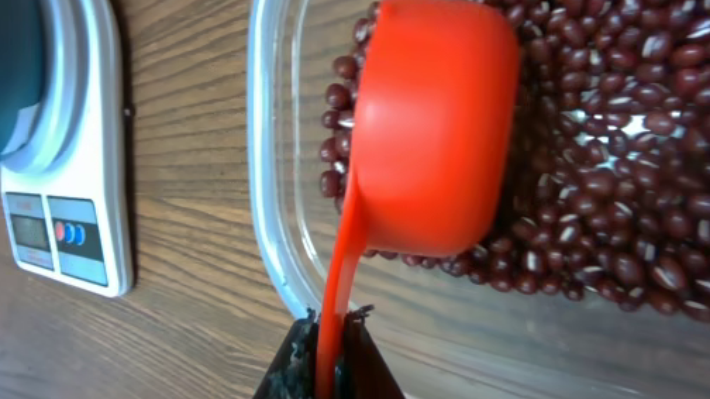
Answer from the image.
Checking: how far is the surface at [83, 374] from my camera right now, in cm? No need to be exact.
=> 33cm.
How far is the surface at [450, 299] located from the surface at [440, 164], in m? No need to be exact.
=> That's roughly 0.09m.
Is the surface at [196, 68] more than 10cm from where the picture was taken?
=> yes
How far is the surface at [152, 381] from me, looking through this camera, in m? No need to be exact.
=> Estimated at 0.28m.
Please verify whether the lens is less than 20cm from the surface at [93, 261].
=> no
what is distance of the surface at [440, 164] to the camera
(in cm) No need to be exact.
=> About 9cm.
